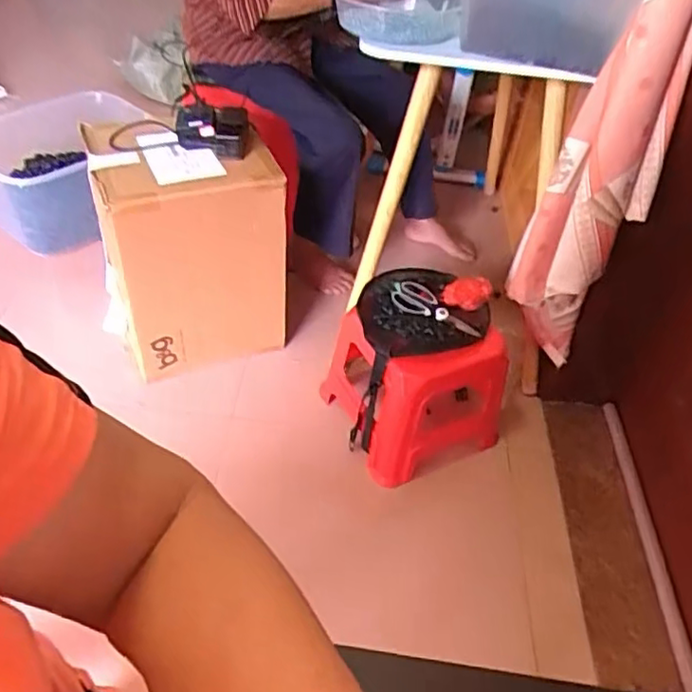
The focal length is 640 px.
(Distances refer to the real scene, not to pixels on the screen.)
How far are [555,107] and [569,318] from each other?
1.324 ft

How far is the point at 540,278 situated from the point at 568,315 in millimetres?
96

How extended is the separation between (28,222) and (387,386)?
3.843ft

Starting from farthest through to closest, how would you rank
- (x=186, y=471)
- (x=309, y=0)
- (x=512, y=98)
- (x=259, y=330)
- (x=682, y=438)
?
1. (x=512, y=98)
2. (x=259, y=330)
3. (x=309, y=0)
4. (x=682, y=438)
5. (x=186, y=471)

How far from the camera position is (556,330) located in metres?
1.311

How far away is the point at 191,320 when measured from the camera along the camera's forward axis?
4.772ft

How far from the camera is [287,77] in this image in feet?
4.698

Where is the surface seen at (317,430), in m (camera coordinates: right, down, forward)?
(-0.066, 0.193, 1.456)

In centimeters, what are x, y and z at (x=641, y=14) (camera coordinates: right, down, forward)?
(40.2, -45.1, 87.2)

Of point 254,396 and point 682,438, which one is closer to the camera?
point 682,438

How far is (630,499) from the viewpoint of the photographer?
1251mm

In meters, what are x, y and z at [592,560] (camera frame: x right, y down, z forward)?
(0.482, 0.419, 1.252)

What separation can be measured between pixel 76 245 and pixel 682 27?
4.903ft

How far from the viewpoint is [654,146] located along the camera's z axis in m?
1.009

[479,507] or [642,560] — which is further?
[479,507]

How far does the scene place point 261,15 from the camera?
142.1 centimetres

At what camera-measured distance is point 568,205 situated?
43.42 inches

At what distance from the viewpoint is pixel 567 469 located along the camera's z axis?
4.474 ft

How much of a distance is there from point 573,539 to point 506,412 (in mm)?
330

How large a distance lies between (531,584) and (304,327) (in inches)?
31.98

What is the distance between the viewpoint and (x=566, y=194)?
1110 mm

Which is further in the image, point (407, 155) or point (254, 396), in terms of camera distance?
point (254, 396)

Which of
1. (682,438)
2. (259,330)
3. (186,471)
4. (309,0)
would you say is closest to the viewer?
(186,471)
